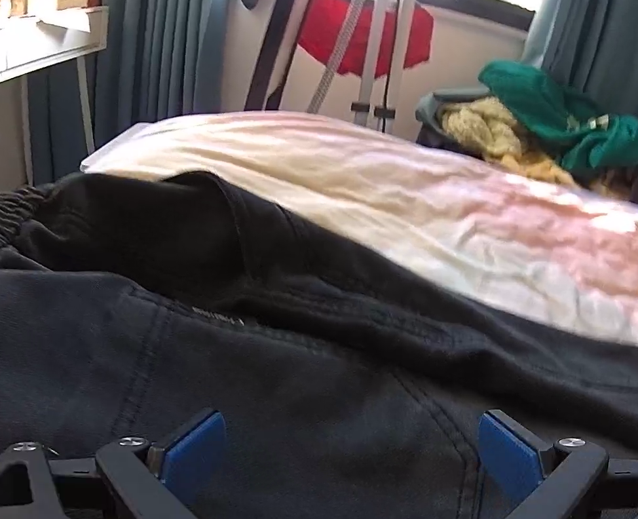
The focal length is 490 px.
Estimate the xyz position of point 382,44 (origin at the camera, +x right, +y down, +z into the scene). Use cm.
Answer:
(17.1, -61.5, 129.5)

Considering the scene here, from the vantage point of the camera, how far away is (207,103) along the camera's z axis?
1757mm

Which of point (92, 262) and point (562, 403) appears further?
point (92, 262)

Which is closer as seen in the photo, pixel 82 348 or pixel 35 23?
pixel 82 348

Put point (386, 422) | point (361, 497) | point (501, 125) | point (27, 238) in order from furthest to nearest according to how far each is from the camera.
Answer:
point (501, 125) > point (27, 238) > point (386, 422) > point (361, 497)

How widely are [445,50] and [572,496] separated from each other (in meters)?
1.854

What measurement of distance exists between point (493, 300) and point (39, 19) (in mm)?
1417

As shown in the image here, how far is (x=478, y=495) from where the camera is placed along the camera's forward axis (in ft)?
0.604

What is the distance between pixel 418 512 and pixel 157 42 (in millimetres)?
1828

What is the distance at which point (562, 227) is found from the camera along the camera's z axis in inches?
22.00

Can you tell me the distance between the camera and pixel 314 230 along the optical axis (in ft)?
1.044

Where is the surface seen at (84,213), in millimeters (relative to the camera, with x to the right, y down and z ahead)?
(-147, -31, 281)

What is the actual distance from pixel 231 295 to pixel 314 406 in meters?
0.092

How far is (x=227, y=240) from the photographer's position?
11.74 inches

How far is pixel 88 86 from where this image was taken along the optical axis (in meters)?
1.663

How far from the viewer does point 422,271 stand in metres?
0.427

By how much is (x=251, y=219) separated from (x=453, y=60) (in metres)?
1.646

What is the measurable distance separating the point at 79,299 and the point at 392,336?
0.166 meters

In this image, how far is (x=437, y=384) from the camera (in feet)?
0.827

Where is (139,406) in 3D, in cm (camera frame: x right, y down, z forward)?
(-7.6, 6.0, 18.9)

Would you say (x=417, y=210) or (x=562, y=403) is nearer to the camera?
(x=562, y=403)

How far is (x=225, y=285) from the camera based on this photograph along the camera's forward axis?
0.286 metres

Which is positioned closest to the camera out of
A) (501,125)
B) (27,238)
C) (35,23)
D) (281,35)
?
(27,238)
